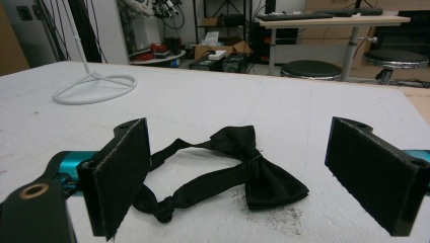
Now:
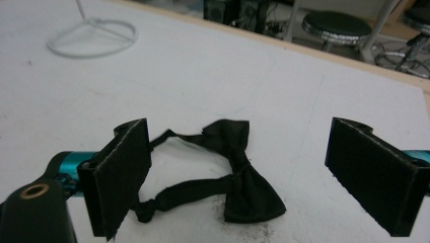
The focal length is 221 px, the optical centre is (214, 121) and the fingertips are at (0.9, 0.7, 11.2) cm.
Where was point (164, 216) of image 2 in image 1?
[185, 215]
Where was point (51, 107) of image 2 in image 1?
[58, 142]
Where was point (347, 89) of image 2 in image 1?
[336, 98]
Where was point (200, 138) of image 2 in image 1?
[209, 143]
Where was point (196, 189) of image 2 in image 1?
[213, 181]
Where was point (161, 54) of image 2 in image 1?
[160, 93]
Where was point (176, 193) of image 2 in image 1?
[194, 188]
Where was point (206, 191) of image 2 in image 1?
[224, 182]
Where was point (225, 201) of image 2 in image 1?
[245, 194]
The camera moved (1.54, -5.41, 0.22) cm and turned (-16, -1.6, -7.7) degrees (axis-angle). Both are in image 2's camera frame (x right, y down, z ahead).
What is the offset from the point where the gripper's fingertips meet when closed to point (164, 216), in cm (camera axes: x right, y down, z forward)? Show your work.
Match in image 1: (185, 215)
Lens distortion: small
Without the rotation = (185, 215) rotated by (16, 1.6, 7.7) degrees = (186, 144)
Disparity in y = 144 − 216 = -72 px
Pixels from centre = 144 − 121 = 23 px
Depth = (focal length × move down − pixels from centre × move ahead) / disparity = (221 × (-5.41) − 23 × 0.22) / (-72) = (-1195.61 − 5.06) / (-72) = -1200.67 / (-72) = 16.7 cm
Right of the camera = (x − centre x) × depth / focal length = (164 − 214) × 16.7 / 221 = -3.8 cm
Down from the camera = (y − centre y) × depth / focal length = (216 − 121) × 16.7 / 221 = 7.2 cm
Offset = (right, down, depth) − fingertips = (-3.8, 7.2, 16.7) − (0.9, 0.7, 11.2) = (-4.7, 6.5, 5.5) cm
Between the fingers? no
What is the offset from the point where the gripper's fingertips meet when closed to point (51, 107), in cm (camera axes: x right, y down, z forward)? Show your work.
Match in image 1: (58, 142)
Lens distortion: small
Without the rotation = (58, 142) rotated by (16, 1.6, 7.7) degrees = (66, 59)
Disparity in y = 59 − 107 = -48 px
Pixels from centre = 59 − 121 = -62 px
Depth = (focal length × move down − pixels from centre × move ahead) / disparity = (221 × (-5.41) − (-62) × 0.22) / (-48) = (-1195.61 − (-13.64)) / (-48) = -1181.97 / (-48) = 24.6 cm
Right of the camera ≈ -18.4 cm
Down from the camera ≈ -1.5 cm
Offset = (right, down, depth) − fingertips = (-18.4, -1.5, 24.6) − (0.9, 0.7, 11.2) = (-19.3, -2.2, 13.4) cm
Between the fingers? no
